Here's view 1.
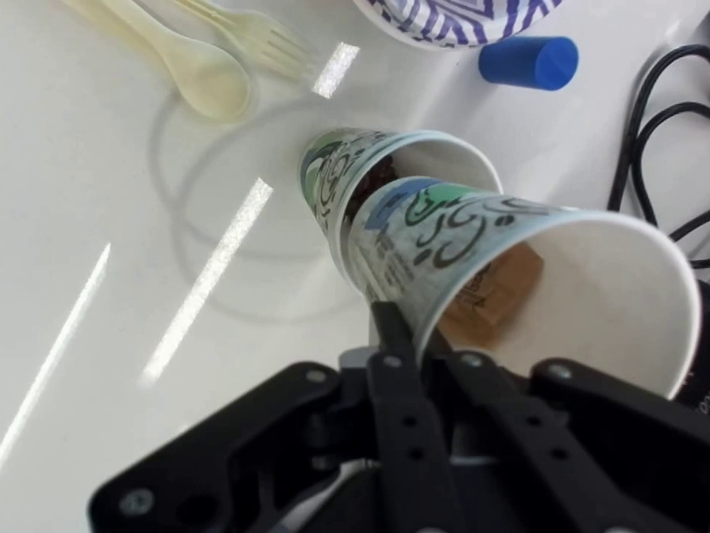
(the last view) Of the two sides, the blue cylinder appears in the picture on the right.
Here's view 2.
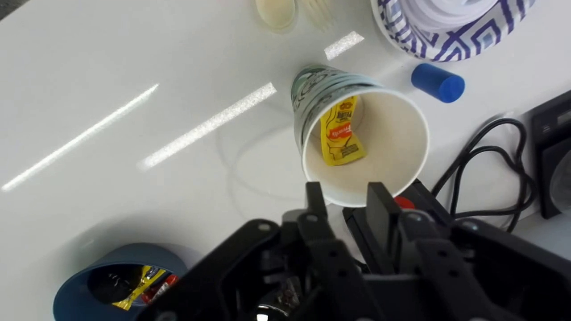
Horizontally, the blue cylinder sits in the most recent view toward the left.
